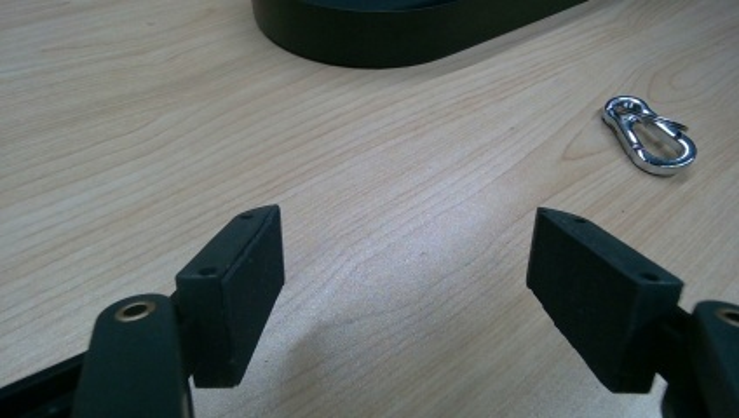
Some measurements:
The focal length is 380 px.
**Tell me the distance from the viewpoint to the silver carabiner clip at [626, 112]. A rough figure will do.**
From where the picture was taken, the silver carabiner clip at [626, 112] is about 0.18 meters away.

